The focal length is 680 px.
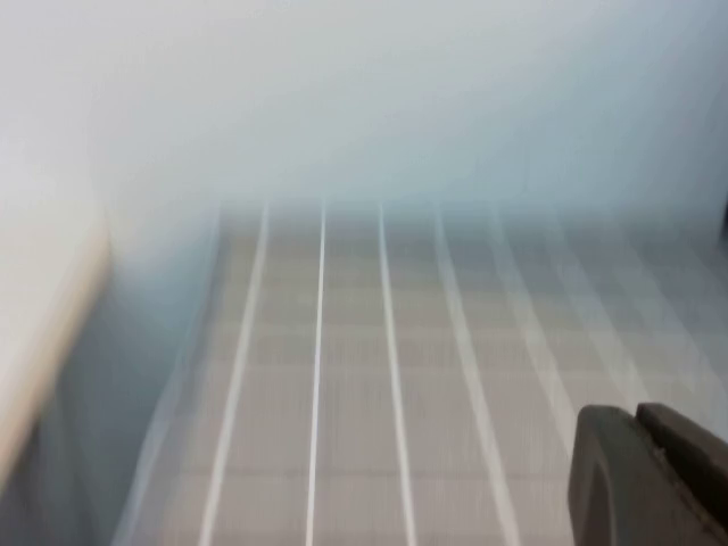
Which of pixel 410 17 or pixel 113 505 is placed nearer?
pixel 410 17

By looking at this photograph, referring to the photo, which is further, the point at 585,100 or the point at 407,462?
the point at 585,100

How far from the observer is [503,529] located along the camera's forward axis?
35.6cm

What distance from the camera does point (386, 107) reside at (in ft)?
1.801

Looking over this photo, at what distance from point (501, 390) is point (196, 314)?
0.306 meters

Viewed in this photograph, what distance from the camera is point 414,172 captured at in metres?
0.578

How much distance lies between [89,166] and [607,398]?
1.420ft

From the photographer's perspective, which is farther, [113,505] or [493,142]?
[113,505]

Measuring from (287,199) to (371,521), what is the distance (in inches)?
12.09

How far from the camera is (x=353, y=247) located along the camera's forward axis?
1.996 feet

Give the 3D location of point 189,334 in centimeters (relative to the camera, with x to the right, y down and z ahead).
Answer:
(-15.9, 4.9, 64.5)

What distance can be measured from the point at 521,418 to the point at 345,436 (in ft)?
0.368

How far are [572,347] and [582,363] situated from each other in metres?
0.020

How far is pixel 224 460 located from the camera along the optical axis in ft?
1.270

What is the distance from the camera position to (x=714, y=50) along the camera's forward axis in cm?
54.0

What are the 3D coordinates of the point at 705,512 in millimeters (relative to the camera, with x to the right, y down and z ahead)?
(40, 27, 80)

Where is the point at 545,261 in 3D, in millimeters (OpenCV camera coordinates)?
(166, -19, 615)

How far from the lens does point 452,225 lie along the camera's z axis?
604 mm

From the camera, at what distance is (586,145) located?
1.883 ft

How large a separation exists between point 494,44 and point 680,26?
5.63 inches

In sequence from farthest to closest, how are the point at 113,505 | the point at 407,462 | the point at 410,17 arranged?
1. the point at 113,505
2. the point at 410,17
3. the point at 407,462

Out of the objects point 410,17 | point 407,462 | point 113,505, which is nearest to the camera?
point 407,462

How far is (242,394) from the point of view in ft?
1.435
